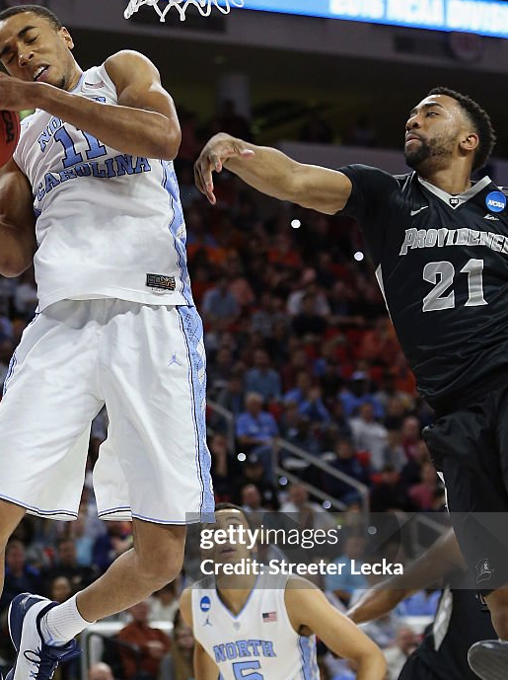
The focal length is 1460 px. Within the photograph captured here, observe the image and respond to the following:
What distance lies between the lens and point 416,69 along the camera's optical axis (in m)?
19.3

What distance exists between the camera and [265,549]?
8902 mm

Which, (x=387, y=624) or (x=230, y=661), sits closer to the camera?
(x=230, y=661)

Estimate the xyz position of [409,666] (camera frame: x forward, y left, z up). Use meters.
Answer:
(6.41, -0.69, -1.44)

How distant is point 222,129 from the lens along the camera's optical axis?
17.2m

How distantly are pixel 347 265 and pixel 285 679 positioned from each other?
36.2ft

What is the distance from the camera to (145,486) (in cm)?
443

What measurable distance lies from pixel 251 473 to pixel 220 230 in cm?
523

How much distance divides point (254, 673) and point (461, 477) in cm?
197

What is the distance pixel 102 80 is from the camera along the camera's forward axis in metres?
4.67

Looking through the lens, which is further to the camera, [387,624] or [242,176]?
[387,624]

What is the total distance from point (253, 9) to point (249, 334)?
15.1ft

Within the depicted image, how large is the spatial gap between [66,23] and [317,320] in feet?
14.0

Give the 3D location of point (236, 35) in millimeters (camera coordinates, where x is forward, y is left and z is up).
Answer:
(17550, 214, 3638)

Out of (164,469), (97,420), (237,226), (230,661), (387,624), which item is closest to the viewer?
(164,469)

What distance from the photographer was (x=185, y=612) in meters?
6.82

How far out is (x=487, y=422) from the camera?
15.8ft

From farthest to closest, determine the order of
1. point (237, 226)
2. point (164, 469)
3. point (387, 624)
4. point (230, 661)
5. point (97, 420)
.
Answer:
point (237, 226) → point (97, 420) → point (387, 624) → point (230, 661) → point (164, 469)

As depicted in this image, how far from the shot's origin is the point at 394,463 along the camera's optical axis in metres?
13.5

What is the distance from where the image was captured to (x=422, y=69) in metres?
19.3

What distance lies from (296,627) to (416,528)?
6297 mm

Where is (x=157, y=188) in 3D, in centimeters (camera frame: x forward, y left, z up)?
(471, 31, 49)

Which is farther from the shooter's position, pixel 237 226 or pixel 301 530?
pixel 237 226
